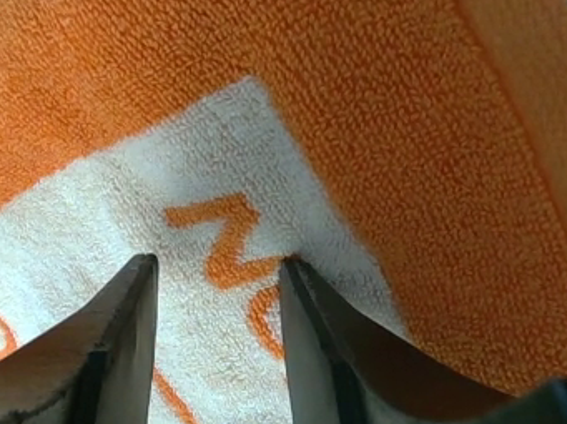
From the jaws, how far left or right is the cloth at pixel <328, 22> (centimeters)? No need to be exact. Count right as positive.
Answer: 2
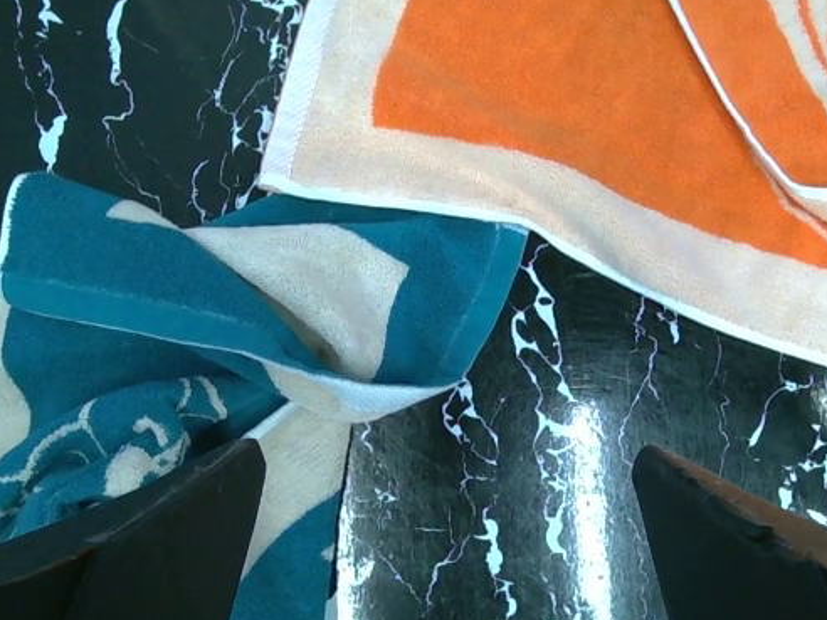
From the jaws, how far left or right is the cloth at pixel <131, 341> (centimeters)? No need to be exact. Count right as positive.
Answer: -16
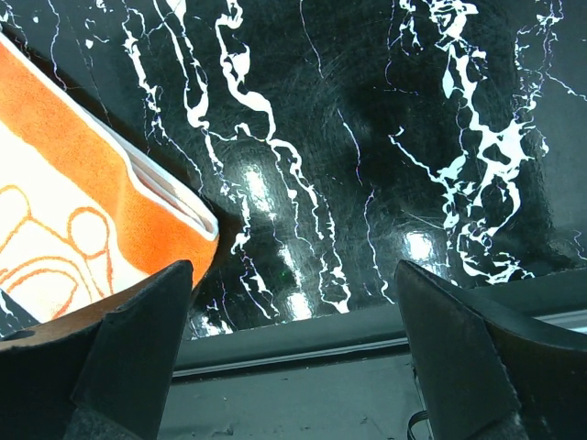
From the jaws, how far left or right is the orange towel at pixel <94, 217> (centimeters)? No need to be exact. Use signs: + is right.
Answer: -16
